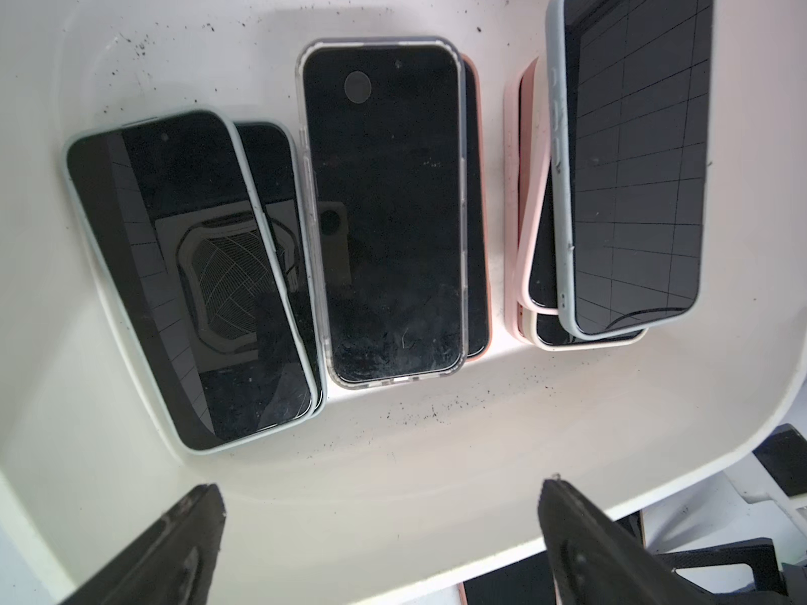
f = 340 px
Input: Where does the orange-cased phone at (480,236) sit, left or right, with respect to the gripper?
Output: right
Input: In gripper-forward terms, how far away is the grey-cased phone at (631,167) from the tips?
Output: approximately 10.5 centimeters
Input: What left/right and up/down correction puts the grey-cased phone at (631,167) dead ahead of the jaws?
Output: 12.2 centimeters right and 6.9 centimeters up
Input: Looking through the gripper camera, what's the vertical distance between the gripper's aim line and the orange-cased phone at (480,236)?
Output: 3.6 centimeters up
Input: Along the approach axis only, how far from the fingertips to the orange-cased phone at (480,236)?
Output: approximately 11.1 centimeters
